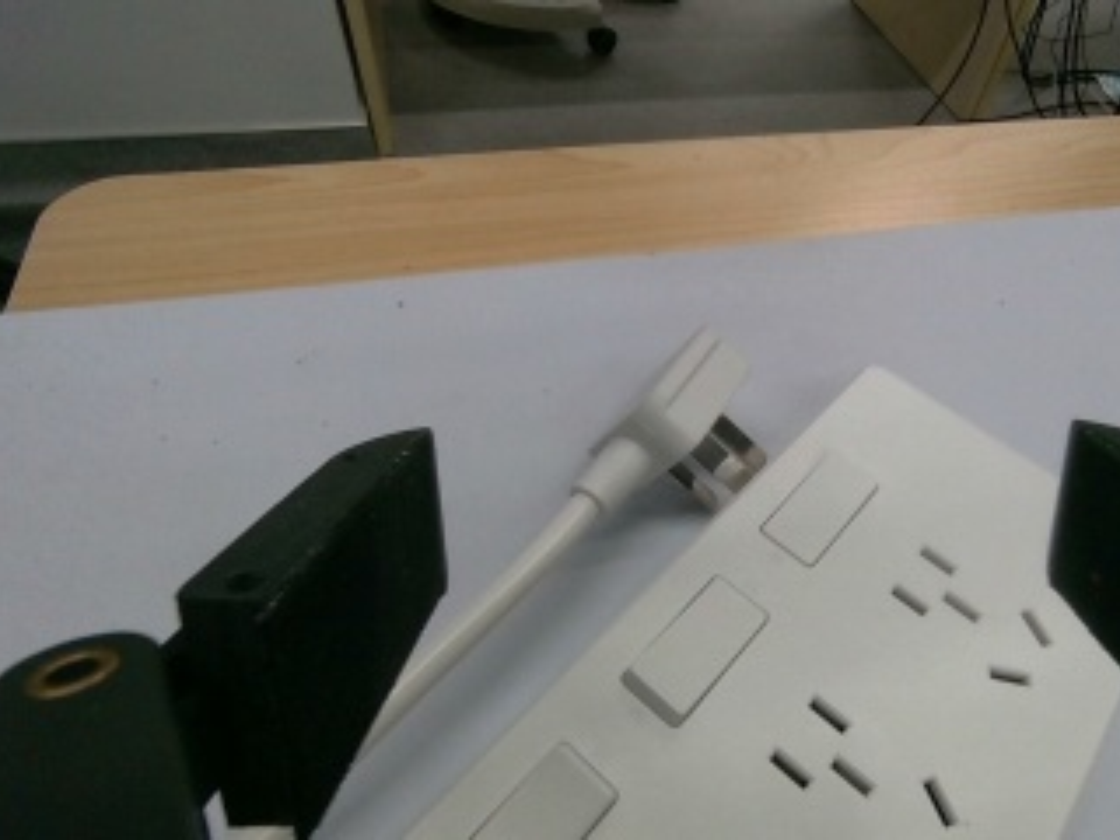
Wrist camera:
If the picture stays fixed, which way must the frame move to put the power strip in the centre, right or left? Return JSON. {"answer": "right"}
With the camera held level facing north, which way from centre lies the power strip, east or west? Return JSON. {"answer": "east"}
